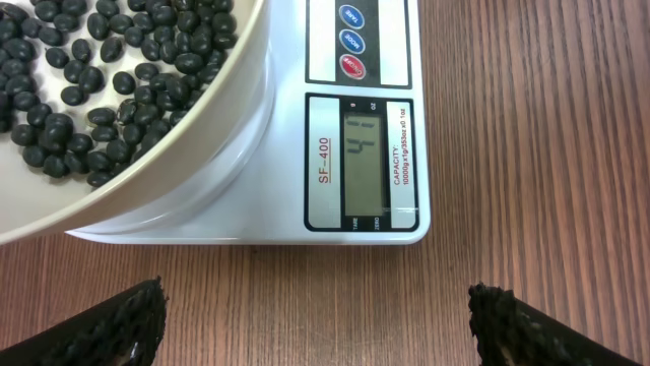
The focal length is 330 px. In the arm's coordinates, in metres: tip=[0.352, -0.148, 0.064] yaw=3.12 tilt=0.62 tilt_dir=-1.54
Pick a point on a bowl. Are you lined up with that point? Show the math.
Bowl: pixel (173, 153)
Spot straight below the gripper: (328, 272)
Offset right in the picture ≈ -0.035 m
Offset up in the picture ≈ 0.037 m
Picture right, in the arm's axes = (cos(yaw), sin(yaw)) = (cos(3.12), sin(3.12)) = (-1.000, 0.022)
Picture up, in the arm's axes = (-sin(yaw), cos(yaw)) = (-0.022, -1.000)
Move = offset right × picture right + offset up × picture up = -0.035 × (-1.000, 0.022) + 0.037 × (-0.022, -1.000) = (0.034, -0.038) m
Goal = tip + move = (0.352, -0.148) + (0.034, -0.038) = (0.386, -0.186) m
Distance to move = √(0.034² + (-0.038)²) = 0.051 m
Lined up (within 0.02 m)? 0.051 ≥ 0.02, so no
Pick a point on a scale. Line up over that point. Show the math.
Scale: pixel (274, 193)
Spot straight below the gripper: (328, 272)
Offset right in the picture ≈ -0.025 m
Offset up in the picture ≈ 0.038 m
Picture right, in the arm's axes = (cos(yaw), sin(yaw)) = (cos(3.12), sin(3.12)) = (-1.000, 0.022)
Picture up, in the arm's axes = (-sin(yaw), cos(yaw)) = (-0.022, -1.000)
Move = offset right × picture right + offset up × picture up = -0.025 × (-1.000, 0.022) + 0.038 × (-0.022, -1.000) = (0.024, -0.039) m
Goal = tip + move = (0.352, -0.148) + (0.024, -0.039) = (0.376, -0.187) m
Distance to move = √(0.024² + (-0.039)²) = 0.046 m
Lined up before moving (within 0.02 m)? 0.046 ≥ 0.02, so no
